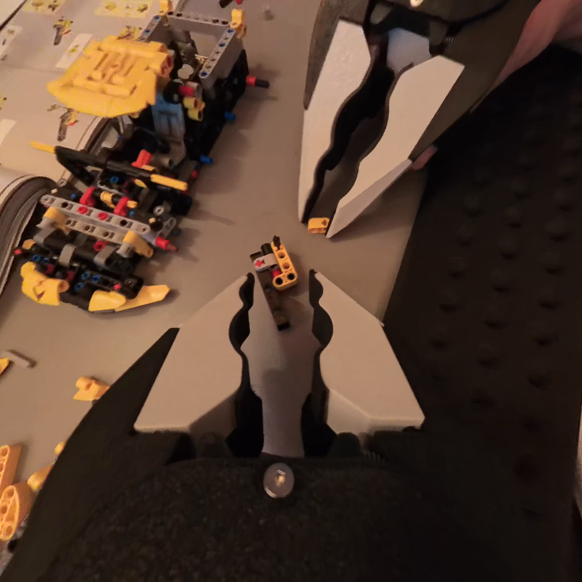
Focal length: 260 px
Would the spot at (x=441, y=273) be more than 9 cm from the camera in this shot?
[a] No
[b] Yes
[b]
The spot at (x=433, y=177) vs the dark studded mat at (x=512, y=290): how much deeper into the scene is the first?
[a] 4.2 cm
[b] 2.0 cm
[a]
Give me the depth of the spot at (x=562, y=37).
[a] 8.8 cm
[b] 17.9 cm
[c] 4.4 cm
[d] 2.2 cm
[b]
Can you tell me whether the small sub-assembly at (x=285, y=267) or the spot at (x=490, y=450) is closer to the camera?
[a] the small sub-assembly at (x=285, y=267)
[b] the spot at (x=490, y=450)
[b]
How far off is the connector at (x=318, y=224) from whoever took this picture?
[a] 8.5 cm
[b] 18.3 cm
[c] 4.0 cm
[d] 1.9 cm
[b]
